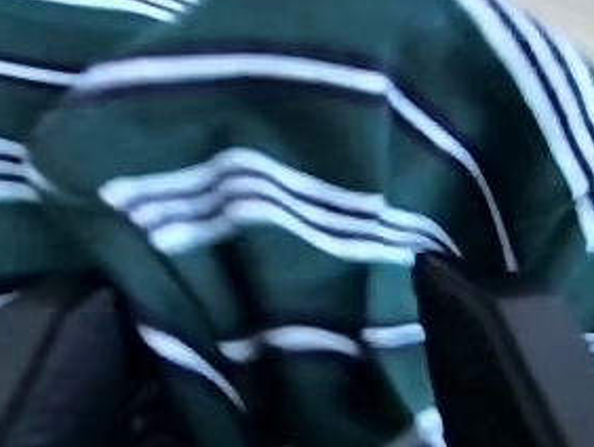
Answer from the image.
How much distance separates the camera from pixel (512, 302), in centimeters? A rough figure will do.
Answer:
8cm
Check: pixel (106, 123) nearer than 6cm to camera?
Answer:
Nope
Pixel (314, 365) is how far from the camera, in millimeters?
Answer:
87mm
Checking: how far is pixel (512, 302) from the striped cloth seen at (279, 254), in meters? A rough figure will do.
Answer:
0.03m
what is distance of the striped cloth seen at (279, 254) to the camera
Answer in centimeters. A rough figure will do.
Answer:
9cm
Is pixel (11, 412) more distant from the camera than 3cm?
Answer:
Yep
